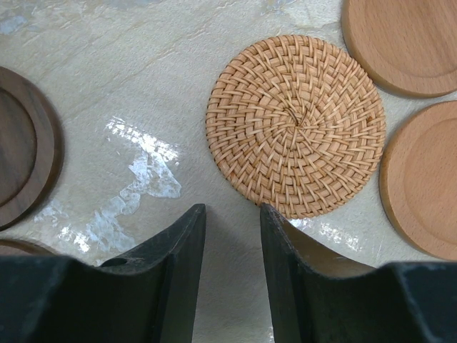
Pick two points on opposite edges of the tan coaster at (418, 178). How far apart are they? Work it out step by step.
True size: about 7.3 cm
Edge pixels: (418, 113), (418, 246)
Apparent size = 246 - 113 = 133 px
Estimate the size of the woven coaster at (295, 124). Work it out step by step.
True size: about 9.7 cm
Edge pixels: (231, 60), (360, 189)
Apparent size = sqrt((360 - 231)^2 + (189 - 60)^2) = 182 px
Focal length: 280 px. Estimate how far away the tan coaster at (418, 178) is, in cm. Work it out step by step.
Depth = focal length * true size / apparent size = 280 * 7.3 / 133 = 15.4 cm
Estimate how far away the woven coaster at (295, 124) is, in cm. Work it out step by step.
Depth = focal length * true size / apparent size = 280 * 9.7 / 182 = 14.9 cm
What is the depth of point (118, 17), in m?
0.154
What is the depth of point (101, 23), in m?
0.153
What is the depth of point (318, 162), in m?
0.150
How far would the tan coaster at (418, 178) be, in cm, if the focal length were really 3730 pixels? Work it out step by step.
Depth = focal length * true size / apparent size = 3730 * 7.3 / 133 = 204.7 cm
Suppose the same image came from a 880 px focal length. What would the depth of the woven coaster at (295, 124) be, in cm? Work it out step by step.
Depth = focal length * true size / apparent size = 880 * 9.7 / 182 = 46.9 cm
